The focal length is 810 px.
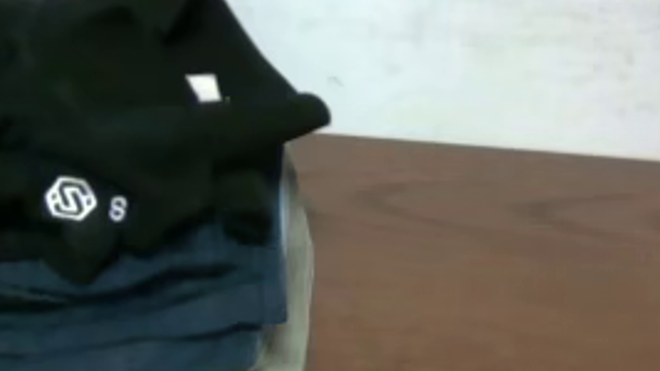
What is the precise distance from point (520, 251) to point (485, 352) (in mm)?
109

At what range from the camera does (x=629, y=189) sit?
1.913 feet

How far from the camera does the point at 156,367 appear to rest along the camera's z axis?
0.33 m

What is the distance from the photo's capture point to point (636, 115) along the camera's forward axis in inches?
24.21

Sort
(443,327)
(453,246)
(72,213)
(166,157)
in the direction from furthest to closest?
(453,246)
(443,327)
(166,157)
(72,213)

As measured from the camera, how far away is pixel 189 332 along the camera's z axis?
12.95 inches

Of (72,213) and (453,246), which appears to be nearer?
(72,213)

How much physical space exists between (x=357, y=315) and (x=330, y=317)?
1.5cm

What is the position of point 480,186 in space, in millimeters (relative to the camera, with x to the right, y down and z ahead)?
(107, 2, 566)

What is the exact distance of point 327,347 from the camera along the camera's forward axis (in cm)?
39.1

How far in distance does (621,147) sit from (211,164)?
390 millimetres

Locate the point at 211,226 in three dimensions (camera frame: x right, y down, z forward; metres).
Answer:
(-0.051, 0.018, 0.352)

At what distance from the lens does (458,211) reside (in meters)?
0.53

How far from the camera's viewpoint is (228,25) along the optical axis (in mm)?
462

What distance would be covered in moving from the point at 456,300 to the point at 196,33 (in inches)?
8.00

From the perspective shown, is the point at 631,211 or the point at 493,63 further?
the point at 493,63

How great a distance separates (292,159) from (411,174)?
8.5 centimetres

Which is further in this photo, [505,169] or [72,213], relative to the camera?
[505,169]

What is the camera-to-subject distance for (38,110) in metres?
0.34

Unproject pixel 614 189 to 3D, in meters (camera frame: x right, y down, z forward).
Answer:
(0.208, 0.003, 0.581)

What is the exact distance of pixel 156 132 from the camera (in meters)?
0.35

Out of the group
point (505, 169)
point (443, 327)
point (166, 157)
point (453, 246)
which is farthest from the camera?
point (505, 169)

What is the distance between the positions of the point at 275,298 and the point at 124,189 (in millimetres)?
77
